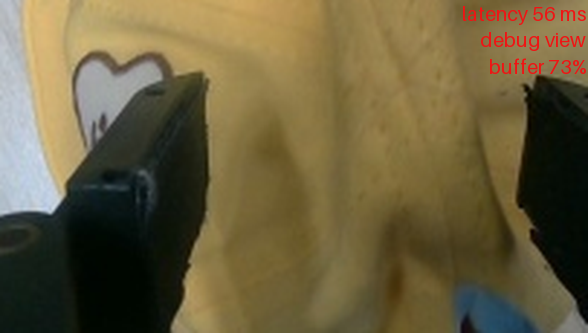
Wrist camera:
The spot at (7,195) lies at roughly 220 millimeters from the camera.
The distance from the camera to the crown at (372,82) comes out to 88 millimeters.
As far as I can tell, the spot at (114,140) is 80 millimeters from the camera.
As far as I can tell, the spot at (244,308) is 128 millimeters from the camera.
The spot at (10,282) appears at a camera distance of 63 millimeters.
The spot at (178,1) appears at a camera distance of 114 millimeters.
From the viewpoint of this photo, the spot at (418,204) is 92 millimeters away.
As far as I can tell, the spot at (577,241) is 86 millimeters from the camera.
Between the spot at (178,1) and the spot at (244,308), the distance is 61 millimeters.
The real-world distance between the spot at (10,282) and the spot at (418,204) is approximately 54 millimeters.
